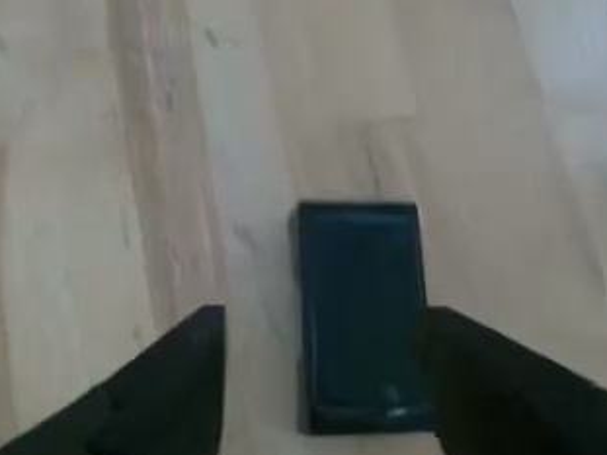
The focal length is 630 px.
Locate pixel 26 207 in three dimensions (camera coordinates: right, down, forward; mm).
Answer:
(-78, -5, 172)

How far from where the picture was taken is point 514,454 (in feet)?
0.253

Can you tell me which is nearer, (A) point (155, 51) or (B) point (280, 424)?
(B) point (280, 424)

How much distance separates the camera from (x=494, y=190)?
0.686 ft

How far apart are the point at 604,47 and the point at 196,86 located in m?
0.152

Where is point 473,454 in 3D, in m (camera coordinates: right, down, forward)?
(0.023, 0.031, 0.088)

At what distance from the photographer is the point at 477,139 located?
21.3cm

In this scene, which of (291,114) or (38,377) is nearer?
(38,377)

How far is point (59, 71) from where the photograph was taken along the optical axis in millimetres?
186

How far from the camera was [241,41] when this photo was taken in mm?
203

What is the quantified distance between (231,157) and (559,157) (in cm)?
11.2

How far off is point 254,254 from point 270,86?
0.056 metres

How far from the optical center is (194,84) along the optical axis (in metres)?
0.195

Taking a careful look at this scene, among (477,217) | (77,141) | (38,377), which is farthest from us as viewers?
(477,217)

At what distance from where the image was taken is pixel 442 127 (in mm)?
212

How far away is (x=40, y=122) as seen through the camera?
180 millimetres

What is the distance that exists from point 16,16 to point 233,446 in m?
0.143
